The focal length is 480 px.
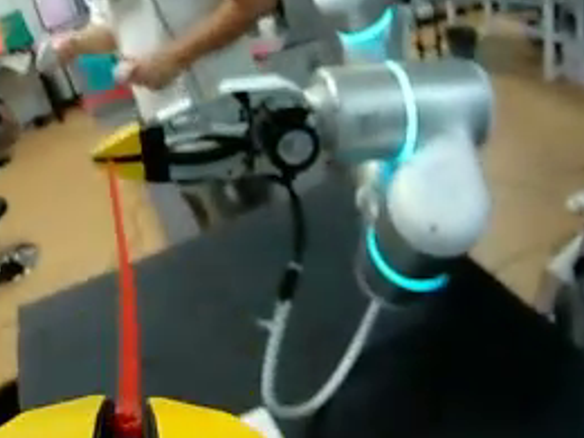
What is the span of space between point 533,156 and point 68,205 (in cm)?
273.4

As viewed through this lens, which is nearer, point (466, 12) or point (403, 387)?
point (403, 387)

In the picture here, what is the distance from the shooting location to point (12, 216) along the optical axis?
107.24 inches

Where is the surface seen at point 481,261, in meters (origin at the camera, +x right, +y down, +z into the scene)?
(0.764, 0.168, 1.780)

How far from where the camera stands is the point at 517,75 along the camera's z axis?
317.0 cm

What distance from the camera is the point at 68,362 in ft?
2.09

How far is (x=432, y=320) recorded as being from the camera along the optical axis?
62.4 cm

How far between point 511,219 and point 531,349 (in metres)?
1.55

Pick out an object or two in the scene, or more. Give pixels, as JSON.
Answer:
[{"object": "red tape", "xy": [124, 293]}]

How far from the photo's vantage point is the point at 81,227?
2.48 m

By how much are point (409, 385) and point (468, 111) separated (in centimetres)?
31.8

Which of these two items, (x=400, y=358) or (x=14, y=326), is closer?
(x=400, y=358)

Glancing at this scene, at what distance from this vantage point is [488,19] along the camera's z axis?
4.26m

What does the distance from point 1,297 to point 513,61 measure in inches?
153.07

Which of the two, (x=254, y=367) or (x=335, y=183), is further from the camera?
(x=335, y=183)

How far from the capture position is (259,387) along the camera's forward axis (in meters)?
0.58

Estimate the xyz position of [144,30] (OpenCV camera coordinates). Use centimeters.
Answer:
(-29.7, -40.7, 92.8)

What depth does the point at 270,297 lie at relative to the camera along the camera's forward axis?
0.71m
